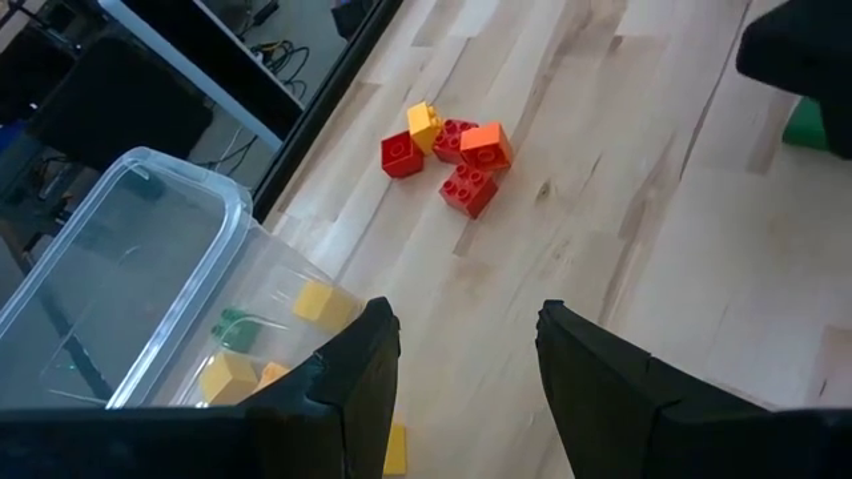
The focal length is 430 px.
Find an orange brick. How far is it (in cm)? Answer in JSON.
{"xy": [486, 148], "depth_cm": 33.1}
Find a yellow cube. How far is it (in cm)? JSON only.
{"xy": [326, 306], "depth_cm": 32.9}
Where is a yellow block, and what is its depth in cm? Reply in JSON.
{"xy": [424, 121], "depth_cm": 36.6}
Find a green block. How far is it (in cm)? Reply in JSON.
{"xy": [803, 132], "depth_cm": 25.2}
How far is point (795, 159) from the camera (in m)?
0.255
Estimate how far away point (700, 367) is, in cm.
23.2
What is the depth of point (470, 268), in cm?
32.3
